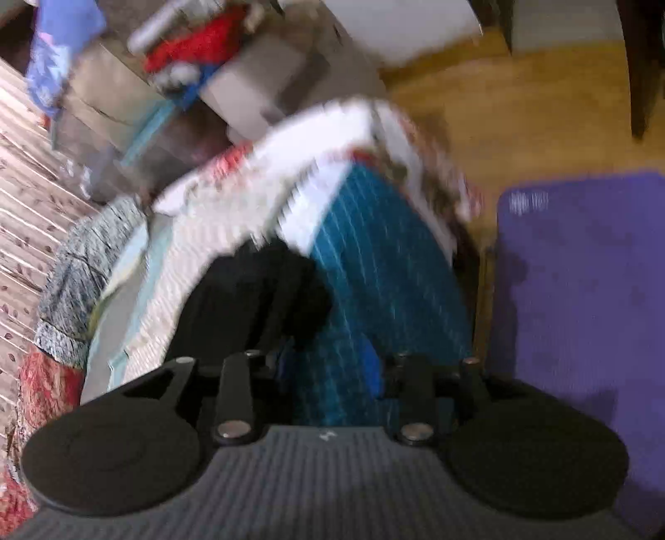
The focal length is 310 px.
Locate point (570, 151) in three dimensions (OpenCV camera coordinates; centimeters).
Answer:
(69.7, -32.4, 63.7)

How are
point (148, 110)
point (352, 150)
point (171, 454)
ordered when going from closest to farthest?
1. point (171, 454)
2. point (352, 150)
3. point (148, 110)

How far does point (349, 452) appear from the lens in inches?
1.96

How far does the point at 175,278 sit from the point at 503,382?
1.355 ft

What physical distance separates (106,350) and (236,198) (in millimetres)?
471

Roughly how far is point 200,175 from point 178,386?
23.27 inches

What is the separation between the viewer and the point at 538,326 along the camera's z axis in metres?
0.517

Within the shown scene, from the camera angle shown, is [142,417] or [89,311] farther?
[89,311]

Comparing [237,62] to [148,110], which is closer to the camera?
[237,62]

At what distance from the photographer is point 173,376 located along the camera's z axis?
7.7 centimetres

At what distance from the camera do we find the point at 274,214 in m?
0.272

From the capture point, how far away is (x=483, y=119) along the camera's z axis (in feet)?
2.880

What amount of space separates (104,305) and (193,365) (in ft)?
2.628

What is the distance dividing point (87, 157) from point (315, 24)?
1.050m

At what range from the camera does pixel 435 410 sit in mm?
62

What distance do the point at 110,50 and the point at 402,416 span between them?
0.697 meters

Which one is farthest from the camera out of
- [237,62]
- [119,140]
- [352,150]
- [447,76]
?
[447,76]

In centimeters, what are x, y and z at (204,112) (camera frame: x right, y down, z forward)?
(-25.6, -32.0, 56.2)

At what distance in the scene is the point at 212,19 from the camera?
0.332 metres

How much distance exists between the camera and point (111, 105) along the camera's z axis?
0.514 m

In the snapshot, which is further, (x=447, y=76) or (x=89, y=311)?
(x=447, y=76)

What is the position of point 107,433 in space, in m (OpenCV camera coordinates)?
(-0.045, 0.035, 0.045)

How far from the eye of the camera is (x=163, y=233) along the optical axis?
0.542m
